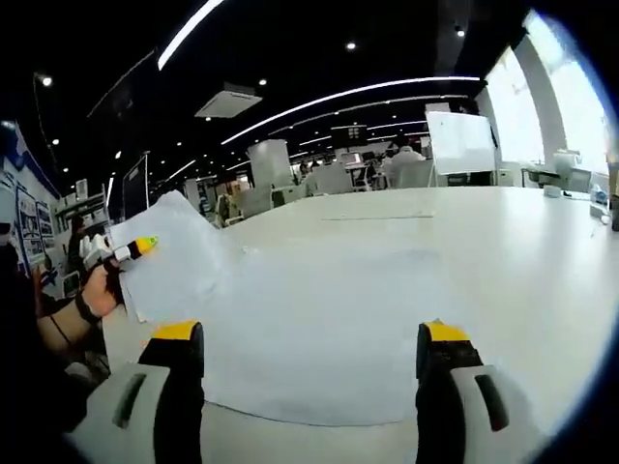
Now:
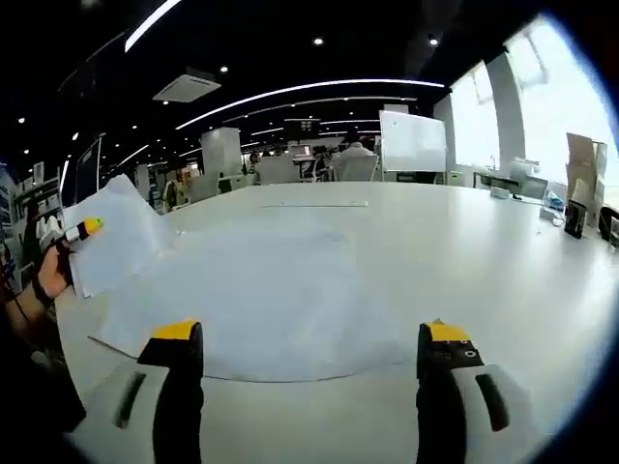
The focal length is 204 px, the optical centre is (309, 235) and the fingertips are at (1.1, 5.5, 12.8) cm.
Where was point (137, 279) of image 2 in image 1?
[199, 302]
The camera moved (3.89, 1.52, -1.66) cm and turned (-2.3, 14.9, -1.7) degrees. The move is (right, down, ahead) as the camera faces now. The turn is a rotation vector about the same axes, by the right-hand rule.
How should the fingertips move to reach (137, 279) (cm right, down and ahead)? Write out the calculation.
Match in image 1: (199, 302)
Lens distortion: too large to triangulate
Depth by eye ≈ 20.8 cm
Right of the camera ≈ -24.5 cm
Down from the camera ≈ 6.4 cm
Offset = (right, down, depth) − fingertips = (-24.5, 6.4, 20.8) − (1.1, 5.5, 12.8) = (-25.6, 0.9, 8.0) cm
Is that point where the fingertips would close? no
